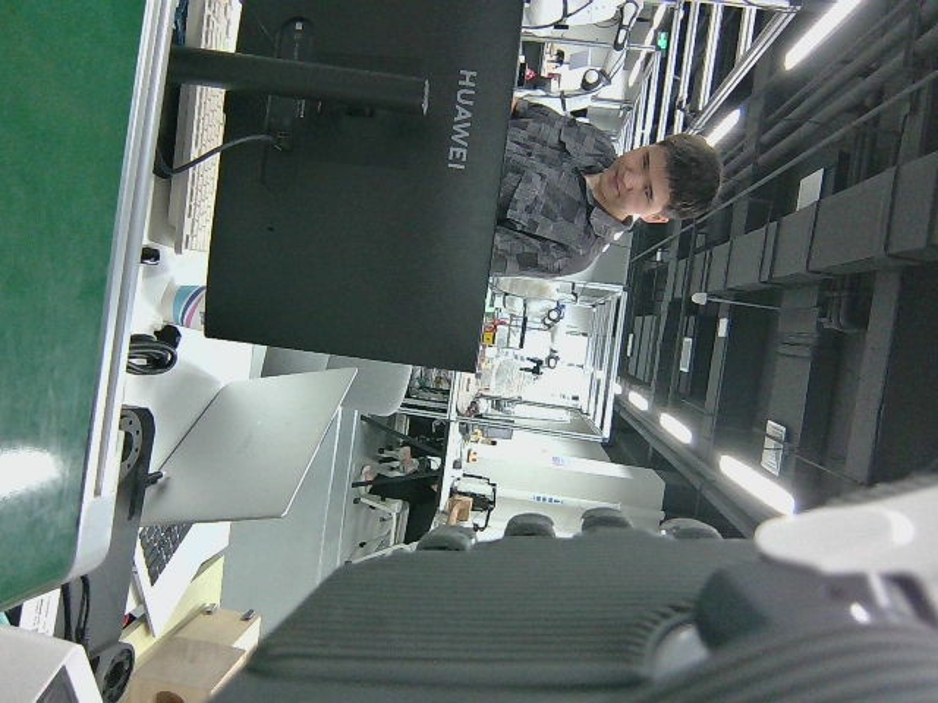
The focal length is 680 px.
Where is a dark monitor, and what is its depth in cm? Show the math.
Position in the image: (367, 163)
Edge pixels: (231, 152), (499, 187)
Apparent span = √((499 - 231)² + (187 - 152)²) = 270 px
Real span ≈ 30.4 cm
Depth = focal length × real span / apparent span = 680 × 30.4 / 270 = 76.6 cm
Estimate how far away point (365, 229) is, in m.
0.757
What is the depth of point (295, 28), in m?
0.764
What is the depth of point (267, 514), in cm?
78.8
